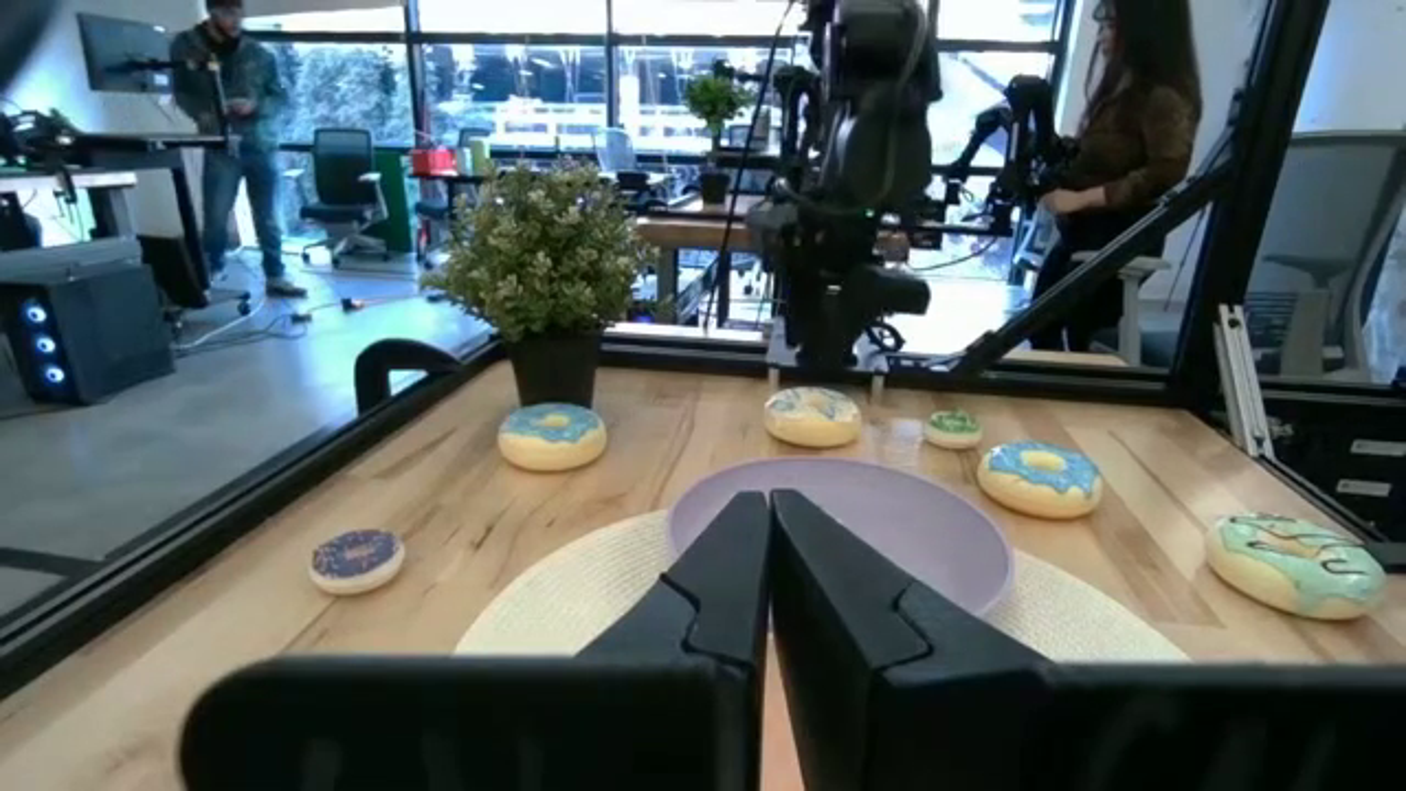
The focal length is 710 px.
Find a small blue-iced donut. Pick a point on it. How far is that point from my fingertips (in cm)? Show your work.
Where the fingertips would meet: pixel (774, 527), depth ≈ 11.0 cm
Small blue-iced donut: pixel (554, 431), depth ≈ 53.8 cm
Ahead = object depth - fingertip depth = 53.8 - 11.0 = 42.8 cm
Right of the fingertips ≈ -12.6 cm
Down from the fingertips ≈ 0.2 cm
Total distance = √(ahead² + right² + down²) = √(42.8² + (-12.6)² + 0.2²) = 44.6 cm
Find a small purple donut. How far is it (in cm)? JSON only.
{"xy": [359, 550], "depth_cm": 39.8}
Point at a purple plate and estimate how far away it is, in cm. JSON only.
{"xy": [925, 528], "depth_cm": 45.6}
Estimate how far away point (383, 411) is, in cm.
60.3
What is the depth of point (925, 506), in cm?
47.0
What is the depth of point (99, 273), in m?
2.779
